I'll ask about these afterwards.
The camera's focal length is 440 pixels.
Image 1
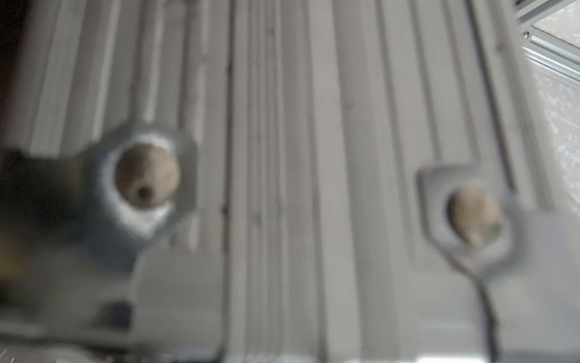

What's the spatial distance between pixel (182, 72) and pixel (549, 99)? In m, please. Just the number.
0.762

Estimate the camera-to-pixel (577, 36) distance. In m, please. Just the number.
0.672

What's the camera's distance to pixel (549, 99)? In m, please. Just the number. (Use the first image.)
0.715

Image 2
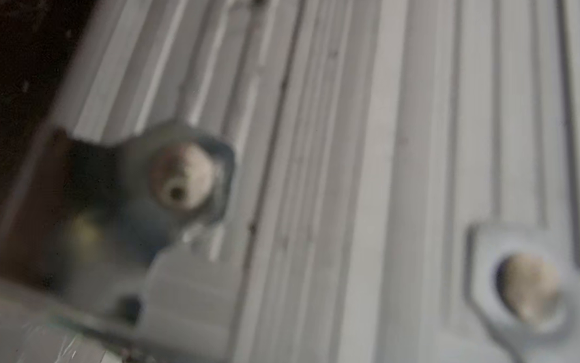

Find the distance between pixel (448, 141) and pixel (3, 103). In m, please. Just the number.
0.092

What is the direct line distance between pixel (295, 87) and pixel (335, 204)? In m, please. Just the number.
0.016

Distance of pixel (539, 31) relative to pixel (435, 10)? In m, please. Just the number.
0.015

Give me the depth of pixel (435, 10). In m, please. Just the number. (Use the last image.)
0.071

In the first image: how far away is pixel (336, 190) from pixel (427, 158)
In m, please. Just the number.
0.014

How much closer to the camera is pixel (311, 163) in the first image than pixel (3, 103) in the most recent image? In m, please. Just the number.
0.029

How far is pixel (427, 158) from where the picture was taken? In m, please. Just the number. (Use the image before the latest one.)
0.066

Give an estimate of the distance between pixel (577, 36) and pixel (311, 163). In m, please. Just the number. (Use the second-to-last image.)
0.737

